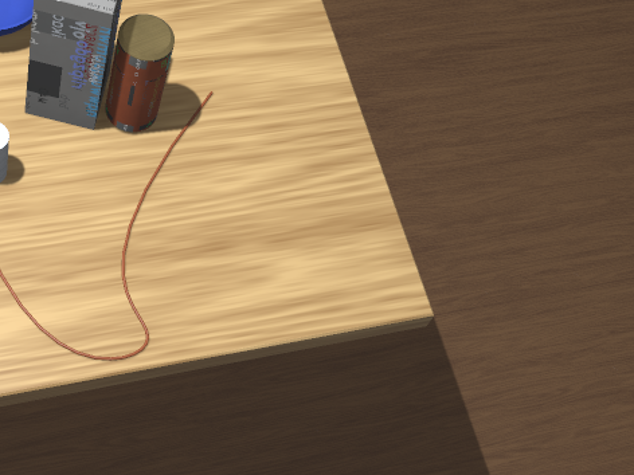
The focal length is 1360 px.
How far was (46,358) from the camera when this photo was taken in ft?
4.053

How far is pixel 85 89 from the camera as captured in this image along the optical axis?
130.0 cm

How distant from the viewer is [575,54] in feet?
8.260

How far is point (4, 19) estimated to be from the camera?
1.392 m

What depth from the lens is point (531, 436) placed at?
2.129 m

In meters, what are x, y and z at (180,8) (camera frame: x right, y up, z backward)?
(-0.146, 0.245, -1.455)

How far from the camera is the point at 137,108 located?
1.326 meters

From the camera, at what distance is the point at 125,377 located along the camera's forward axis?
1.259 m

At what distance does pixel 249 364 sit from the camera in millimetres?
2075

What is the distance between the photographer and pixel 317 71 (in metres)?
1.458
